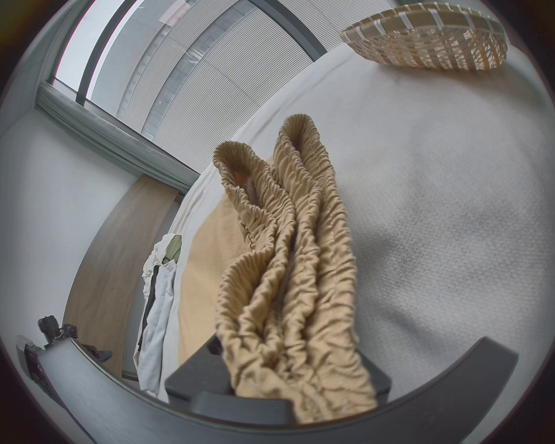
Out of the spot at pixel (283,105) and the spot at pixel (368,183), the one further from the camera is the spot at pixel (283,105).
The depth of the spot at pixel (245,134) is 22.0 inches.
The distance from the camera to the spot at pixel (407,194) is 2.7 inches.
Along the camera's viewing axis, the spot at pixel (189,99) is 32.5 inches out.
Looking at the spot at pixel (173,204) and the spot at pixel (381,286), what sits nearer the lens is the spot at pixel (381,286).
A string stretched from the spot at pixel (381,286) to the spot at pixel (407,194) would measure 2.1 inches.
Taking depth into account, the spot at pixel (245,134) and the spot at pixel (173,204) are 39.8 inches apart.
